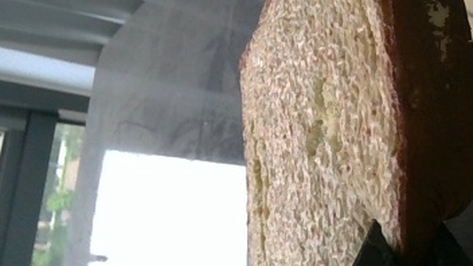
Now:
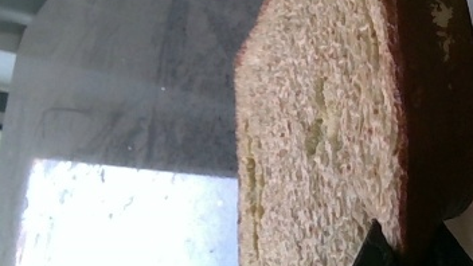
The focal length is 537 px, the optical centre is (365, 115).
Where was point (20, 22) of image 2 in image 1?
[99, 42]
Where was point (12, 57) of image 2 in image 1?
[93, 69]
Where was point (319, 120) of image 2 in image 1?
moved
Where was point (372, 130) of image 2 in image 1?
moved
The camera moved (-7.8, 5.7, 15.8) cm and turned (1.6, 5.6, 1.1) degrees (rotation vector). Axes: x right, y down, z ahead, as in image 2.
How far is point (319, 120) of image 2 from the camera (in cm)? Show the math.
In image 1: it moved, so can't triangulate
Depth ≈ 13.3 cm
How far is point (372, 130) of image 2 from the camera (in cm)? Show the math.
In image 1: it moved, so can't triangulate
Depth ≈ 9.9 cm
